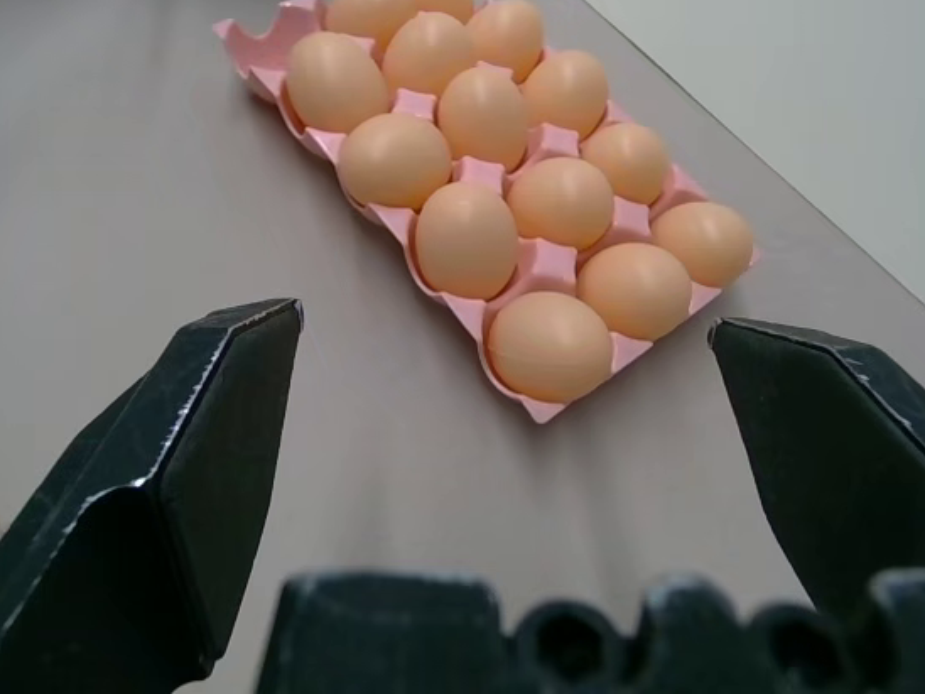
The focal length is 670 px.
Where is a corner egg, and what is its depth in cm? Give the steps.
Position in the image: (395, 154)
Endpoints: (338, 155), (449, 164)
Size in the image = sqrt((449 - 338)^2 + (164 - 155)^2) = 111 px
Real size: about 4.3 cm
Distance from the camera = focal length * real size / size in the image = 670 * 4.3 / 111 = 26.0 cm
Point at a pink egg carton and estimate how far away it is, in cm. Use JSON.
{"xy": [546, 264], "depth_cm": 25.1}
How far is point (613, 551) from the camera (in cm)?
22.4
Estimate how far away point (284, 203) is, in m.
0.288
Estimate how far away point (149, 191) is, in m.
0.275
